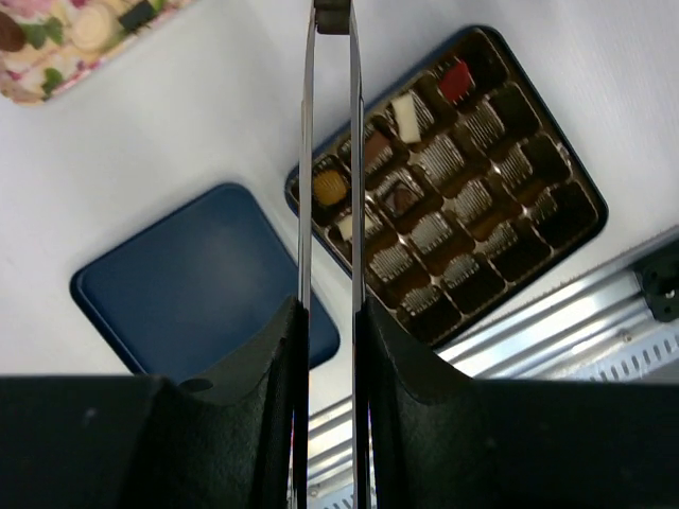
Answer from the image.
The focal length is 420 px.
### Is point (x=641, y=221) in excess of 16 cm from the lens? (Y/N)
Y.

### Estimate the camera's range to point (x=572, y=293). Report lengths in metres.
Approximately 0.388 m.

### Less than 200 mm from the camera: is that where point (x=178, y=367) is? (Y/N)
N.

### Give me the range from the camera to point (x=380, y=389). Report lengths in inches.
Approximately 3.6 in.

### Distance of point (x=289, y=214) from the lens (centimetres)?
Approximately 35.7 cm.

